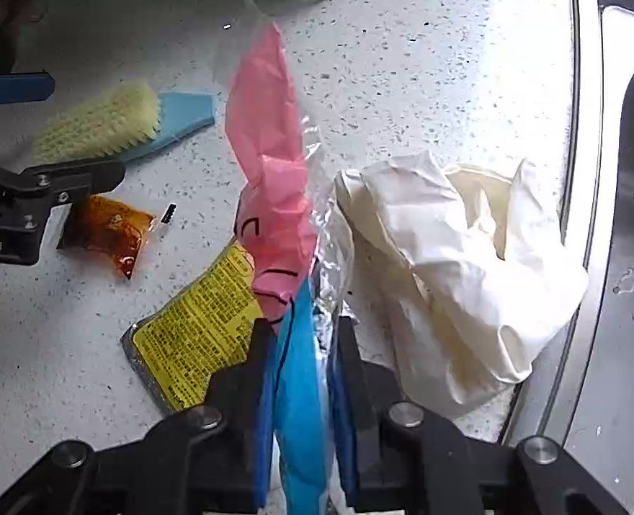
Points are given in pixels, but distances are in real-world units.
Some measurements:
**Question:** Compute the norm of the vector from point [571, 198] to point [347, 34]. A rough figure will do.
**Answer:** Approximately 0.14 metres.

**Question:** Point [406, 213] is how far from point [363, 270]? A rough figure will do.
**Answer:** Approximately 0.04 metres.

**Question:** I need to know which is nearer the camera, point [347, 34] or point [571, 198].
**Answer:** Point [571, 198].

**Question:** Is point [363, 270] farther from the camera than point [406, 213], or is it the other way around?
**Answer:** Point [363, 270].

